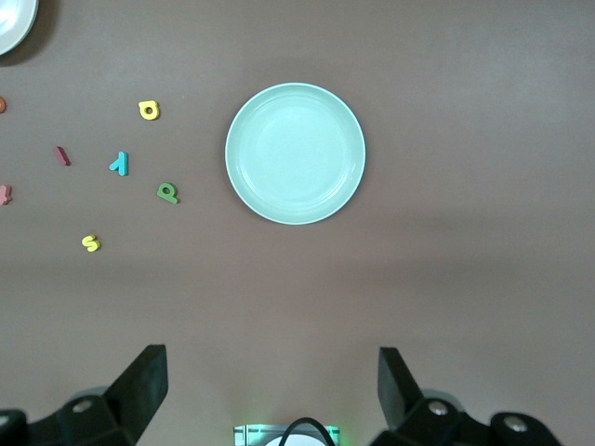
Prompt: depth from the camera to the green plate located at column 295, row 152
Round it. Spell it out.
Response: fifty-three centimetres

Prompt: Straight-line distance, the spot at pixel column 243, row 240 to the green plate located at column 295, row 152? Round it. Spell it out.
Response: sixteen centimetres

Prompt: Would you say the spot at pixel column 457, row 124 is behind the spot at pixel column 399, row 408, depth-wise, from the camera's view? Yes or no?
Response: yes

